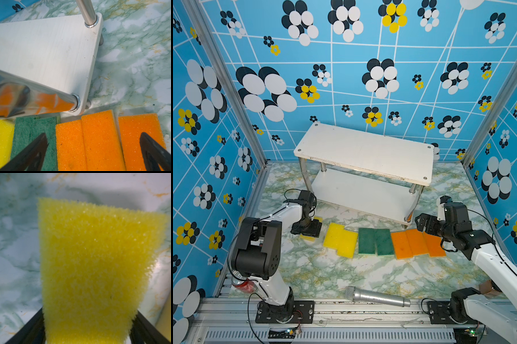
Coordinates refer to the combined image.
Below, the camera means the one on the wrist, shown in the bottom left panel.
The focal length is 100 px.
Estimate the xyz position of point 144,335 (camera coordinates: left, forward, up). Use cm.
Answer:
(-3.9, 6.5, -4.7)

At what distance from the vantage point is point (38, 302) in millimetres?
99

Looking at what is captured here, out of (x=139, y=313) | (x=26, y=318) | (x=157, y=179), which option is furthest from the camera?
(x=26, y=318)

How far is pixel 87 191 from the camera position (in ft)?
0.203

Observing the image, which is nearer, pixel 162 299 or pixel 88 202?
pixel 88 202

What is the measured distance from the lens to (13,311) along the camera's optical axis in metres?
0.104

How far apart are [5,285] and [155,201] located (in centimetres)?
13.9

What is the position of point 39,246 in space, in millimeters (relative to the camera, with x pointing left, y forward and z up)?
(37, 77, 9)

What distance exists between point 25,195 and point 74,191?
1.31 inches

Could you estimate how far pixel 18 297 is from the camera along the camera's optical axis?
0.097 m

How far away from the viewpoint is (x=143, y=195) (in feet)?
0.203

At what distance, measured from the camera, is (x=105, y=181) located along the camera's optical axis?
60 millimetres

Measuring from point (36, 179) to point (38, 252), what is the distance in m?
0.047

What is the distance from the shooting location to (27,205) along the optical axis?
66 mm

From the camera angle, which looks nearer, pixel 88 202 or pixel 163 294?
pixel 88 202

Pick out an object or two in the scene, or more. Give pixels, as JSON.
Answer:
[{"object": "yellow sponge", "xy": [92, 262]}]

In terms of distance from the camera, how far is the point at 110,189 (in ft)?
0.201

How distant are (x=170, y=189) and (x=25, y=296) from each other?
143mm
